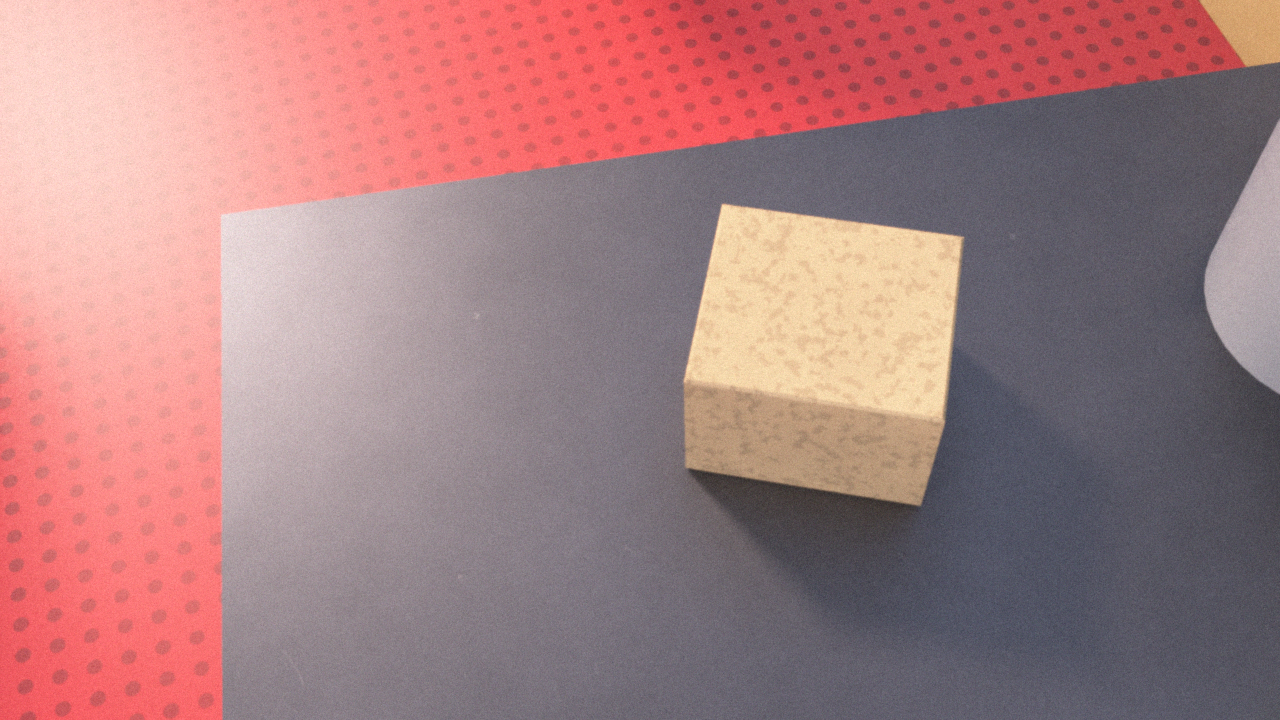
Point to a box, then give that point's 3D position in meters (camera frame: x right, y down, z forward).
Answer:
[822, 353], at (0.047, -0.002, 0.372)

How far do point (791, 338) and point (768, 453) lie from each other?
36mm

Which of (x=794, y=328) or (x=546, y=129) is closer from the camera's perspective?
(x=794, y=328)

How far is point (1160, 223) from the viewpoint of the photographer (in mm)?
449

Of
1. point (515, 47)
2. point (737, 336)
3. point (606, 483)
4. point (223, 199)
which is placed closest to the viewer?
point (737, 336)

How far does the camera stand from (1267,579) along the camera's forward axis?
38.6cm

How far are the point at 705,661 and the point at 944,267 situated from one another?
122 mm

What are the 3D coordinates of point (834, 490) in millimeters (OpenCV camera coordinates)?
(54, 36, 403)

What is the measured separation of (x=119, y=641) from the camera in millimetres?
391

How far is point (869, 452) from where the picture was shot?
381 mm

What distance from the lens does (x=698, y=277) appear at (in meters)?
0.45

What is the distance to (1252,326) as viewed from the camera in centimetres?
40.9

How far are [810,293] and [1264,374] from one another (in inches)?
5.51

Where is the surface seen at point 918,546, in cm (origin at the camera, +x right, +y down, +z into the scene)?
(7.6, 5.1, 39.5)

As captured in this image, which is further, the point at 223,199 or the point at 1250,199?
the point at 223,199

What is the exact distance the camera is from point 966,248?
1.466 ft

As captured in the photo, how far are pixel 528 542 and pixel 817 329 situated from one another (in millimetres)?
100

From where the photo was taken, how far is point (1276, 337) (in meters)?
0.40
